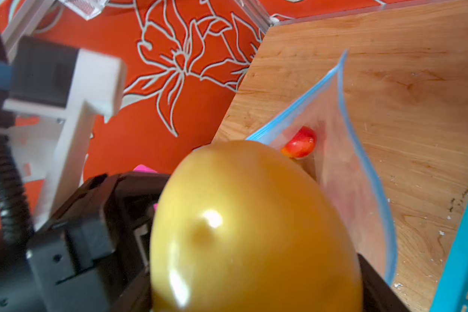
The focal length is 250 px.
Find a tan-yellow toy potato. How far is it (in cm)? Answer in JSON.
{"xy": [255, 267], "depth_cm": 6.4}
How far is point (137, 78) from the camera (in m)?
0.59
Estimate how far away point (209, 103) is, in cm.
71.4
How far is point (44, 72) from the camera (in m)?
0.13
